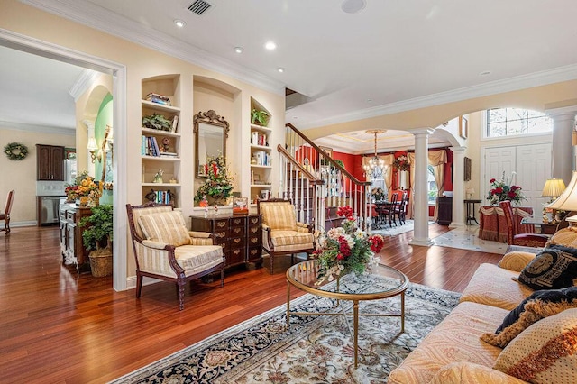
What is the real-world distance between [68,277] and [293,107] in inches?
203

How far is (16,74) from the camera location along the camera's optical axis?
5.04 meters

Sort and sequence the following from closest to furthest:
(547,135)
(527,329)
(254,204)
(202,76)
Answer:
(527,329) < (202,76) < (254,204) < (547,135)

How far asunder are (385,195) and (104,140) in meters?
9.42

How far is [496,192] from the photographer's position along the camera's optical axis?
650cm

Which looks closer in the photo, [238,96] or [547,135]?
[238,96]

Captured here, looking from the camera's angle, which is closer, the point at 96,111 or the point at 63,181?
the point at 96,111

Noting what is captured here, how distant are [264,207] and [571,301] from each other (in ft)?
12.4

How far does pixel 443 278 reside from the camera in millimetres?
3854

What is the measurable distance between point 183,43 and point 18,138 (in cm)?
809

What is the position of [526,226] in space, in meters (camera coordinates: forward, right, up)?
(6.16, 5.21, -0.76)

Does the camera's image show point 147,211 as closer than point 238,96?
Yes

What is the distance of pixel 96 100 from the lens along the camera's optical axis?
17.2 feet

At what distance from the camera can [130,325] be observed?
2520 millimetres

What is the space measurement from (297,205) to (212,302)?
8.77 ft

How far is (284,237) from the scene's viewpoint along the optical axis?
4.13m

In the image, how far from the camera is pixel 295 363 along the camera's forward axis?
6.52 ft

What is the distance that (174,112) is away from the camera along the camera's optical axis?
13.2 ft

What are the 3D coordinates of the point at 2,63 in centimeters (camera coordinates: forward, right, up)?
(461, -467, 210)

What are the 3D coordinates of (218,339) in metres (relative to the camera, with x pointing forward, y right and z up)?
(2.27, -0.56, -1.19)

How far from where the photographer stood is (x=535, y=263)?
7.02 ft

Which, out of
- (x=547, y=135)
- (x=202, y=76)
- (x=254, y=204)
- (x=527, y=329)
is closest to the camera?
(x=527, y=329)

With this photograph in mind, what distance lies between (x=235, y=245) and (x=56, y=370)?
233 centimetres
